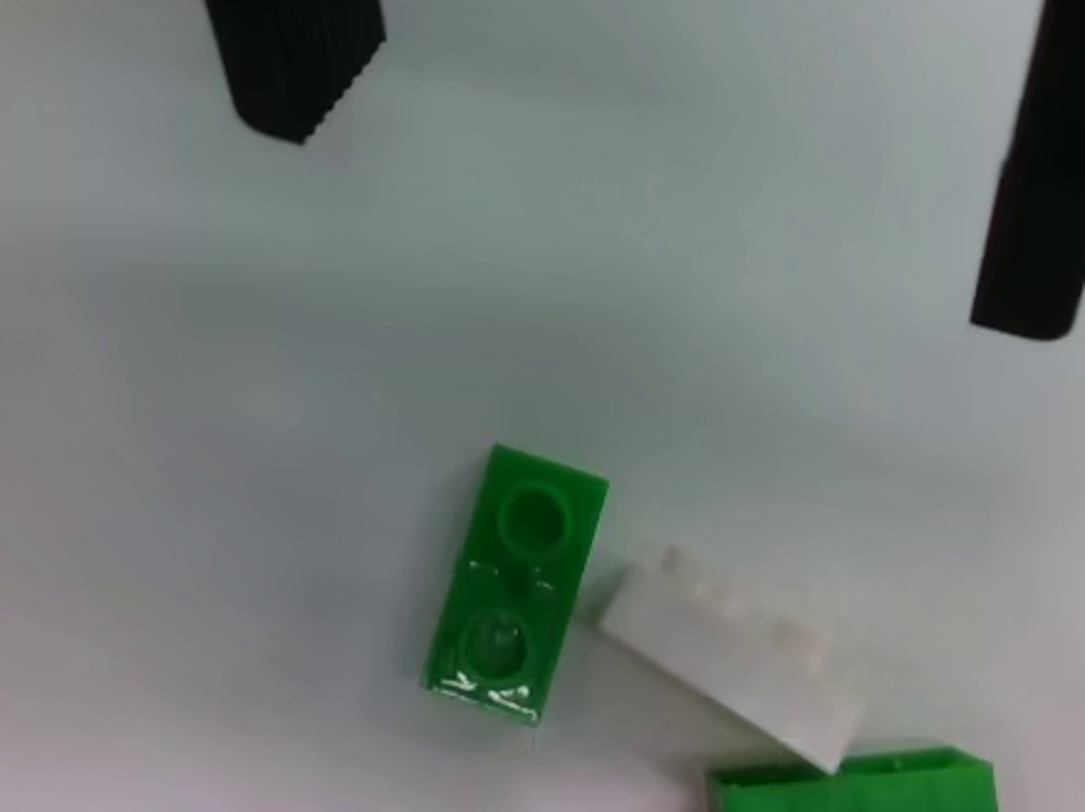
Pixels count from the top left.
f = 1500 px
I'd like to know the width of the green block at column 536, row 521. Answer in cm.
1.5 centimeters wide.
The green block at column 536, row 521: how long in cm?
Best guess, 3.0 centimeters.
